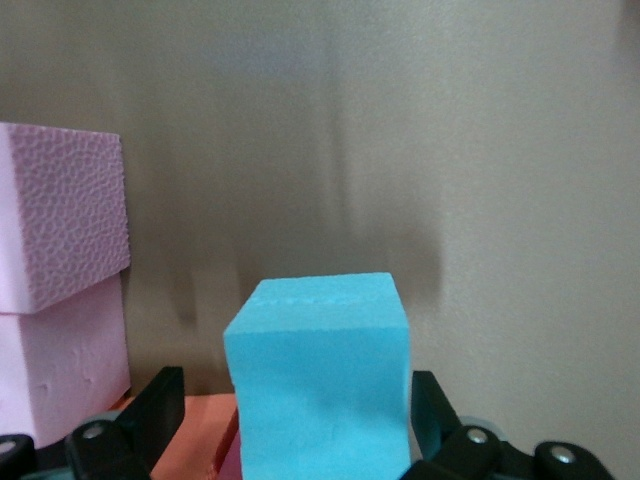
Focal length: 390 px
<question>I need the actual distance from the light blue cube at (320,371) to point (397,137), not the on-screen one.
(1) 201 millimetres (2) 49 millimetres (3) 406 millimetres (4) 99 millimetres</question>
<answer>(4) 99 millimetres</answer>
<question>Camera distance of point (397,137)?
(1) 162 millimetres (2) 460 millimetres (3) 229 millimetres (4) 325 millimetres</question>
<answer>(1) 162 millimetres</answer>
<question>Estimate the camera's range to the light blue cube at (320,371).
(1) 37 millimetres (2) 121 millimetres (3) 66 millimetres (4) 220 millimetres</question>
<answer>(2) 121 millimetres</answer>
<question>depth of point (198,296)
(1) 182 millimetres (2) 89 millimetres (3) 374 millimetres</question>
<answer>(1) 182 millimetres</answer>
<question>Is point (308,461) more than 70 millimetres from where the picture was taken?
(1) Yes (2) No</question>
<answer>(1) Yes</answer>
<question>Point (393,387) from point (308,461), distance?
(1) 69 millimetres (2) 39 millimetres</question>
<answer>(2) 39 millimetres</answer>
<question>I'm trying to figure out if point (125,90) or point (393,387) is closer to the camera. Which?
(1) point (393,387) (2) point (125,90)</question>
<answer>(1) point (393,387)</answer>
